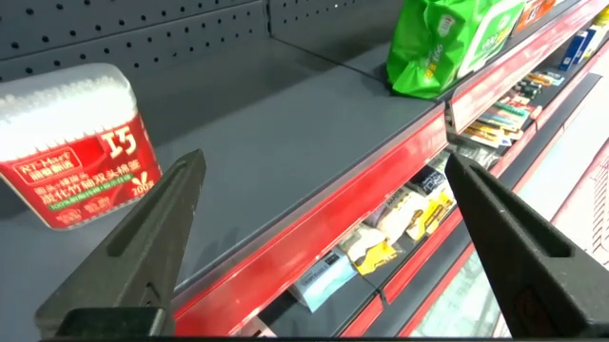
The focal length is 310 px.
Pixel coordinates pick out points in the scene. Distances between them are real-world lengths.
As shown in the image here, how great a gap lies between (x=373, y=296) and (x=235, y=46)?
1.699ft

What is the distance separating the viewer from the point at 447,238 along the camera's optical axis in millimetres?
1117

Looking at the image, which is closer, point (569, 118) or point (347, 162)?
point (347, 162)

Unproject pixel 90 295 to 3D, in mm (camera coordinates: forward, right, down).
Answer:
(68, -46, 26)

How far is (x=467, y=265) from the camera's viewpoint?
3.913ft

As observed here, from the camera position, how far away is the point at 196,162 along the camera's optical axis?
0.396 ft

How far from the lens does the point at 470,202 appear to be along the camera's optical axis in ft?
0.356

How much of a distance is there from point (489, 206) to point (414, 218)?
2.039ft

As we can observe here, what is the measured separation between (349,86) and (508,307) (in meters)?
0.314

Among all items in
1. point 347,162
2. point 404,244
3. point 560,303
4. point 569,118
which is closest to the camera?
point 560,303

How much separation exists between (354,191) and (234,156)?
0.111 m

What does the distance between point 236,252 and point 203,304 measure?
37mm

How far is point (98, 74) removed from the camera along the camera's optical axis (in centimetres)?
21.6

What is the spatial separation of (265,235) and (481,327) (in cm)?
113.5

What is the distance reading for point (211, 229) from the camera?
22.2cm

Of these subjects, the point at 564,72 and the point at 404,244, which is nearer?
the point at 404,244

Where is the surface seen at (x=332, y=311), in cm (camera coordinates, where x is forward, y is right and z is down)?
(58.9, 5.7, 25.3)

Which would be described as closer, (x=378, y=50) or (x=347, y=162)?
(x=347, y=162)

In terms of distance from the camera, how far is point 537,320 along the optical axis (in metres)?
0.077

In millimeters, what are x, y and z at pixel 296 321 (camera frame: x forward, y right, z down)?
(571, -11, 265)

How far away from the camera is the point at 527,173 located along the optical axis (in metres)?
1.307

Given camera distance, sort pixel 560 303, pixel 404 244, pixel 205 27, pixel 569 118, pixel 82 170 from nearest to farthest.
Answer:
pixel 560 303, pixel 82 170, pixel 205 27, pixel 404 244, pixel 569 118

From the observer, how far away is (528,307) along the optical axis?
0.080m
